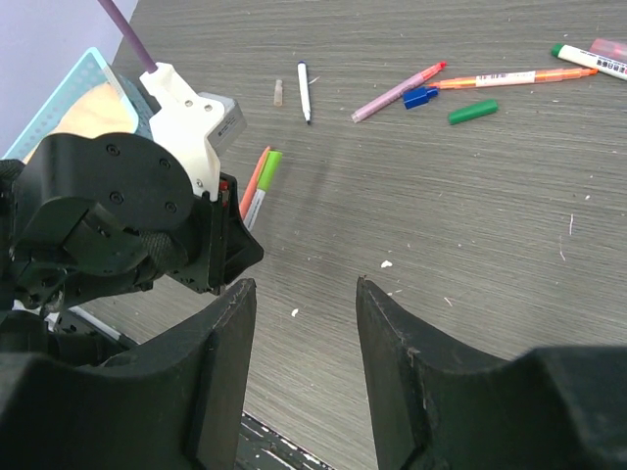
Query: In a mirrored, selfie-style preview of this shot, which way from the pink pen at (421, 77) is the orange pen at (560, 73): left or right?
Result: Left
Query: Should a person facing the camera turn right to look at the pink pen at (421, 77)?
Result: No
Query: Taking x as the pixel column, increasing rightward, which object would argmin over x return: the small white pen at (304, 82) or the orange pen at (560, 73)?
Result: The small white pen
